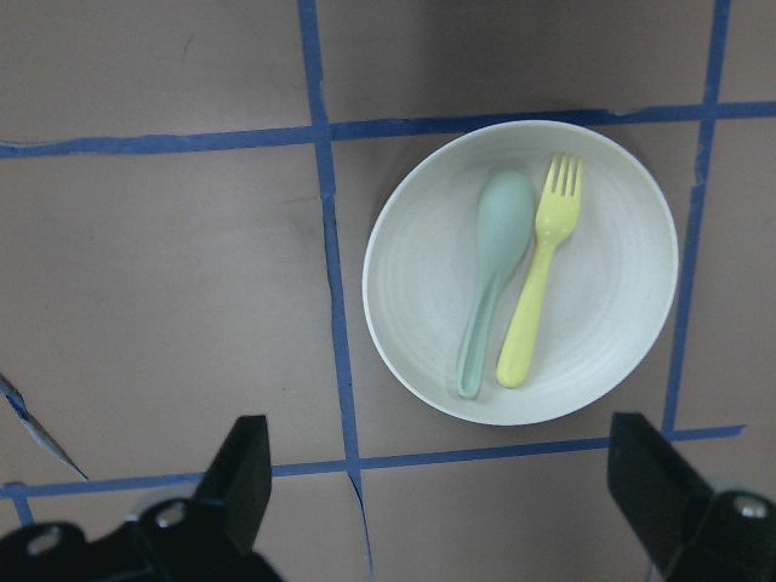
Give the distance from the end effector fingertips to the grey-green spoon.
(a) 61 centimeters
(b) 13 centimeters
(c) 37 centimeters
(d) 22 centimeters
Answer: d
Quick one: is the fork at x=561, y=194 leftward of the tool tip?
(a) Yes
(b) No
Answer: b
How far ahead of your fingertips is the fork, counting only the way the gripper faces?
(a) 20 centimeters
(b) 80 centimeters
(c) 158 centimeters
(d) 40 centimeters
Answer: a
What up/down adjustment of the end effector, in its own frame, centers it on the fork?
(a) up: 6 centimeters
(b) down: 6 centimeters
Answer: a
